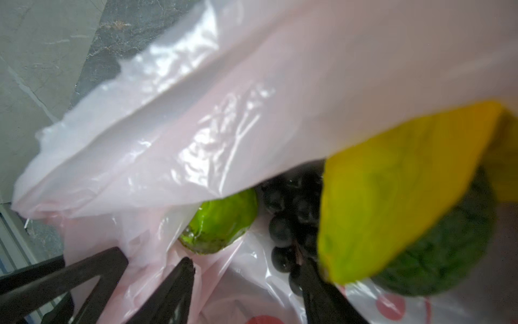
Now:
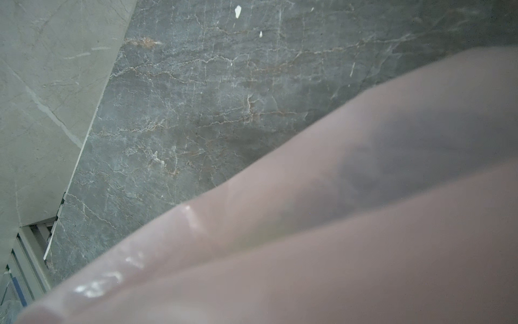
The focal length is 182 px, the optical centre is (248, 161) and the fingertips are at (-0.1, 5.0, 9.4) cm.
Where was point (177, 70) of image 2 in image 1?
[143, 45]
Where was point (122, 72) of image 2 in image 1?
[97, 52]
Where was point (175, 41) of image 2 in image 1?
[142, 22]
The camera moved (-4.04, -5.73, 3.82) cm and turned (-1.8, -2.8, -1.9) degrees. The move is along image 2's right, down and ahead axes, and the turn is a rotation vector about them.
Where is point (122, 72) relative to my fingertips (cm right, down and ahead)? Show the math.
Match in image 1: (97, 52)
Lens distortion: small
With the camera's turn undone = (97, 52) rotated by (1.8, 2.8, 1.9) degrees = (112, 44)
Parallax in y = 44 - 72 = -28 px
Pixels from centre = 44 - 161 = -117 px
Depth = (focal length * move down - pixels from centre * move ahead) / parallax = (182 * (-5.73) - (-117) * 3.82) / (-28) = (-1042.86 - (-446.94)) / (-28) = -595.92 / (-28) = 21.3 cm
Right of the camera: about -14.8 cm
Down from the camera: about -9.8 cm
From the fingertips = (right, down, depth) - fingertips = (-14.8, -9.8, 21.3) - (-0.1, 5.0, 9.4) = (-14.7, -14.8, 11.9) cm
If I closed now, would that point be between the fingertips? no
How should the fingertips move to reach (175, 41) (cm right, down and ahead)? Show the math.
Match in image 1: (142, 22)
Lens distortion: small, but non-square pixels can throw off triangulation
Depth: about 18.7 cm
Right of the camera: about -7.5 cm
Down from the camera: about -11.6 cm
From the fingertips = (right, down, depth) - fingertips = (-7.5, -11.6, 18.7) - (-0.1, 5.0, 9.4) = (-7.4, -16.6, 9.3) cm
If I closed now, would that point be between the fingertips? no
